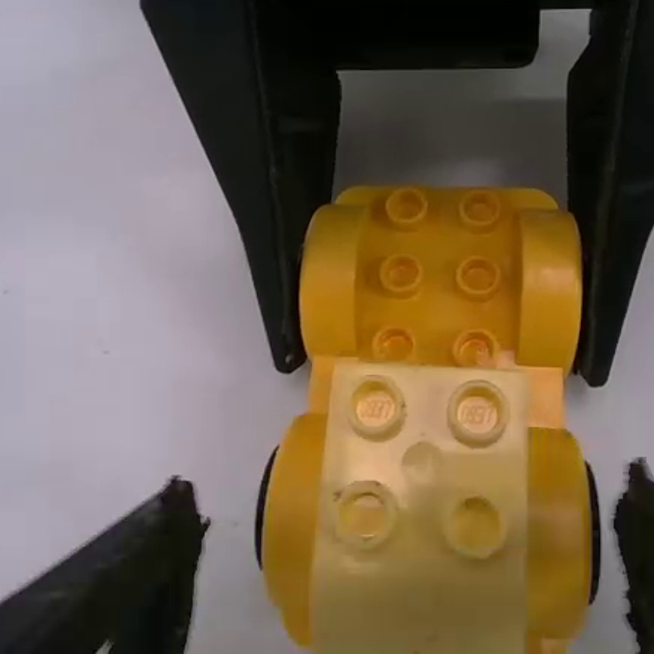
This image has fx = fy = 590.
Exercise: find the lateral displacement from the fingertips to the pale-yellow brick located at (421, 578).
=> 0.003 m to the right
